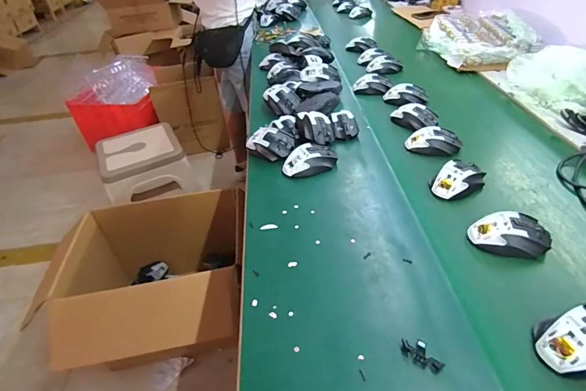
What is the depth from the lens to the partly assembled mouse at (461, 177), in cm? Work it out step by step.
Opposite edges: (428, 183), (484, 183)
Real size across the view: about 10.7 cm
Apparent size = 484 - 428 = 56 px
Focal length: about 360 px
Depth = focal length * real size / apparent size = 360 * 10.7 / 56 = 68.8 cm
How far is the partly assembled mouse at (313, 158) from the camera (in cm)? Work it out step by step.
Opposite edges: (281, 169), (335, 152)
Real size across the view: about 11.8 cm
Apparent size = sqrt((335 - 281)^2 + (169 - 152)^2) = 57 px
Depth = focal length * real size / apparent size = 360 * 11.8 / 57 = 74.5 cm
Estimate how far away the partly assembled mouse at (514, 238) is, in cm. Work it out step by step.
Opposite edges: (466, 231), (552, 241)
Real size across the view: about 13.8 cm
Apparent size = sqrt((552 - 466)^2 + (241 - 231)^2) = 87 px
Depth = focal length * real size / apparent size = 360 * 13.8 / 87 = 57.1 cm
